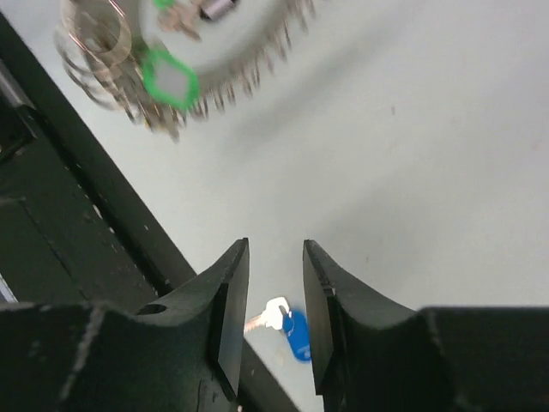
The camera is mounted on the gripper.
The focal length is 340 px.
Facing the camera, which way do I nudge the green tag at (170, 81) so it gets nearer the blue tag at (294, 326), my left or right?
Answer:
left
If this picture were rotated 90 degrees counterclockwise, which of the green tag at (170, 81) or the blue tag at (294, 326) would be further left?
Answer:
the green tag
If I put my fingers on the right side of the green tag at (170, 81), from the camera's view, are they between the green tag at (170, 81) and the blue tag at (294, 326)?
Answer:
yes
